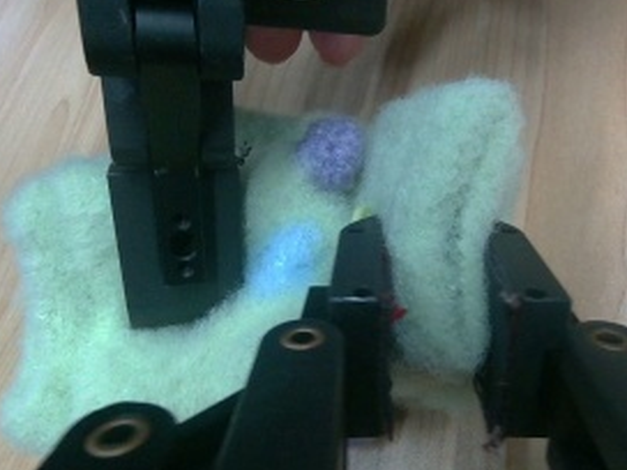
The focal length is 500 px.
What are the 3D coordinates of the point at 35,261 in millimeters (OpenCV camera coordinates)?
(-52, 5, 102)

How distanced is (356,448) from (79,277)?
0.214 feet

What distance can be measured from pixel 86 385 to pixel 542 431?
0.080 meters

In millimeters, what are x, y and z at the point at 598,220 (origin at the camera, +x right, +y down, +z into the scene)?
(64, -3, 105)

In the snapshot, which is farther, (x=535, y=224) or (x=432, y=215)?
(x=535, y=224)

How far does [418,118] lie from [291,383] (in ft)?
0.200

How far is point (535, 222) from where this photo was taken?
0.366 ft

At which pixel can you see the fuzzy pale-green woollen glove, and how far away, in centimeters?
[231, 353], 9.5 centimeters

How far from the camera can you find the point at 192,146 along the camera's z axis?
0.295 feet

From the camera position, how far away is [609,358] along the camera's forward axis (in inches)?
2.45

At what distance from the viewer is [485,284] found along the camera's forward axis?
0.273 feet

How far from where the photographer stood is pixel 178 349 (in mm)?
97

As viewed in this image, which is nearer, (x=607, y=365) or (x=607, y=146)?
(x=607, y=365)

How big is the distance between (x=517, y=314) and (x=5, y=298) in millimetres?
197

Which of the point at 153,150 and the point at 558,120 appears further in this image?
the point at 558,120

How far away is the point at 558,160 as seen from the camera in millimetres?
115

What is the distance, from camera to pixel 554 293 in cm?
6.9

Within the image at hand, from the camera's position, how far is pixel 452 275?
8.6cm
